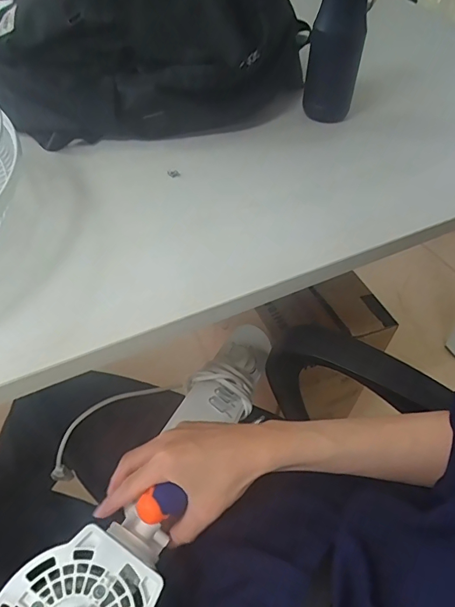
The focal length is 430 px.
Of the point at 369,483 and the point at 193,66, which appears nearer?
the point at 369,483

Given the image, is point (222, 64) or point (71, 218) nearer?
point (71, 218)

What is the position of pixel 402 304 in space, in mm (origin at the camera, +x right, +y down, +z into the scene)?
(573, 3, 1359)

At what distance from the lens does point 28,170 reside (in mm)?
533

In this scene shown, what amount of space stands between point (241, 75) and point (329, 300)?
14.44 inches

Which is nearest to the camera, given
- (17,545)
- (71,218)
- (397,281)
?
(71,218)

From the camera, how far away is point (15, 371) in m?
0.361

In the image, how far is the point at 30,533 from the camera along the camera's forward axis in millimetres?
549

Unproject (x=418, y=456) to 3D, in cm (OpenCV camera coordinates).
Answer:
(18.7, 14.9, 40.6)

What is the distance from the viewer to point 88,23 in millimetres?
525

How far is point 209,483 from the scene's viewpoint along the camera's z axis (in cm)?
37.8

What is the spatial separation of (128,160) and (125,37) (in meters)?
0.148

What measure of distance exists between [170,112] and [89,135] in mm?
112

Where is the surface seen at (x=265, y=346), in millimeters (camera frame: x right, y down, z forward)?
(60, 68, 660)

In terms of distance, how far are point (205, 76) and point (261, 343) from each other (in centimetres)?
37.9

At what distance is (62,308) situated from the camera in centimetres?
40.3

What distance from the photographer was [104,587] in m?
0.340

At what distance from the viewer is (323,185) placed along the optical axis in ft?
2.340

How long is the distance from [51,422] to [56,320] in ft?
1.065

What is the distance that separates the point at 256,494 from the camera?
0.434 metres

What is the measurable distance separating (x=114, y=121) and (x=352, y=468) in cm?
49.9

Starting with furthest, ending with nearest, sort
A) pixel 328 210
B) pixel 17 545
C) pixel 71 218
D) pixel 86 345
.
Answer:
pixel 328 210, pixel 17 545, pixel 71 218, pixel 86 345

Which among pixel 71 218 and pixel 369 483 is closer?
pixel 369 483
